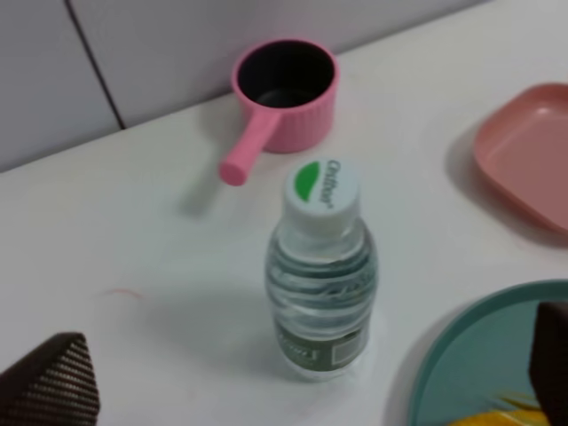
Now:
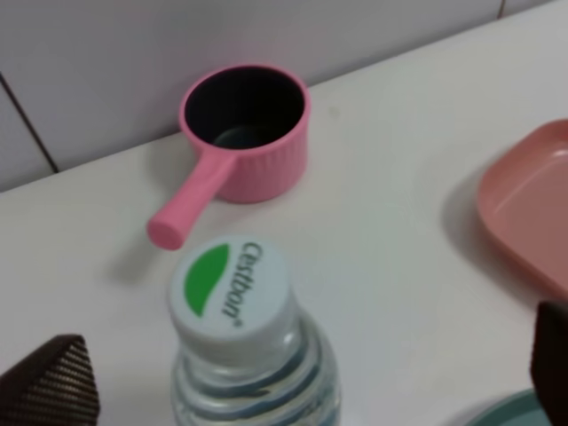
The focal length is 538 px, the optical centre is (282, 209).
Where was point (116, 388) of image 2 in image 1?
[248, 284]
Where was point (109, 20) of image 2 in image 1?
out of view
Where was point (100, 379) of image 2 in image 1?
[235, 278]
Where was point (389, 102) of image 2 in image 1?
[464, 59]
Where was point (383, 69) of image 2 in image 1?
[459, 29]
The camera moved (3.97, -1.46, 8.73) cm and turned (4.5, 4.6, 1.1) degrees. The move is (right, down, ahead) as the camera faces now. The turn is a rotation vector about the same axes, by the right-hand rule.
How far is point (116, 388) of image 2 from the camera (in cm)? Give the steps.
Same point in image 1: (248, 284)
Lens distortion: small
Corrected for the turn = (248, 284) rotated by (-4.5, -4.6, -1.1) degrees = (205, 330)
Shift in x = 205 − 116 = 89 px
Pixels from centre = 205 − 282 = -77 px
Depth = (focal length × move right − pixels from centre × move ahead) ÷ shift = (538 × 3.97 − (-77) × 8.73) ÷ 89 = (2135.86 − (-672.21)) ÷ 89 = 2808.07 ÷ 89 = 31.6 cm
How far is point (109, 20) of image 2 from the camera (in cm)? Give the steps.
Same point in image 1: out of view, so can't triangulate
Estimated depth ≈ 40.5 cm
